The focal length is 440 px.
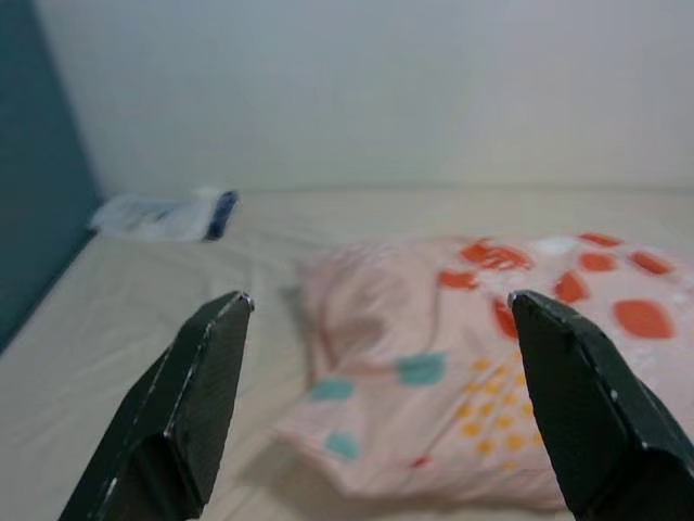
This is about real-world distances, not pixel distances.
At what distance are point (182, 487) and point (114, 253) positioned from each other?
98.7 cm

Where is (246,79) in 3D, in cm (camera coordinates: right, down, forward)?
(-22.5, -38.9, 96.2)

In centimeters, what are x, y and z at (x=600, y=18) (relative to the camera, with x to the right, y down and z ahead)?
(53.3, -51.0, 94.0)

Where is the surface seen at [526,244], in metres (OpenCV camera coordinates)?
(0.248, -0.020, 0.623)

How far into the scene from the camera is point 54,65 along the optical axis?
0.92m

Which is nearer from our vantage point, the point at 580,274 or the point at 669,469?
the point at 669,469

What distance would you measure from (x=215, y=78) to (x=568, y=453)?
102.8 centimetres

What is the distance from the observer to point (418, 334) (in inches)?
19.27

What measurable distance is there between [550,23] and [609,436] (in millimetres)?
1085

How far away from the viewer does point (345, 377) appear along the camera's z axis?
1.558 feet

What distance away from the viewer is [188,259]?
0.91 meters

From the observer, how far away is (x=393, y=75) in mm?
981

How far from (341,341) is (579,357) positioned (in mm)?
462

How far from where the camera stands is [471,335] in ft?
1.58

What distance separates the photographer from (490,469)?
0.42 meters

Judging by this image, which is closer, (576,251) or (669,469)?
(669,469)

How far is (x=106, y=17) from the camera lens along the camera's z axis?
2.878 ft

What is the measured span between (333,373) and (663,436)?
0.44 m

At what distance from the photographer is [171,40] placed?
90.7 cm

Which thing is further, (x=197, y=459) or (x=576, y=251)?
(x=576, y=251)

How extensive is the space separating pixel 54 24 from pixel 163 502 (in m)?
1.10

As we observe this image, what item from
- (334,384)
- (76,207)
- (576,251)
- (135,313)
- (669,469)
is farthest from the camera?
(76,207)

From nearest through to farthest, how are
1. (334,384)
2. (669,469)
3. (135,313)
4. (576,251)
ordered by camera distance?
(669,469) → (334,384) → (576,251) → (135,313)
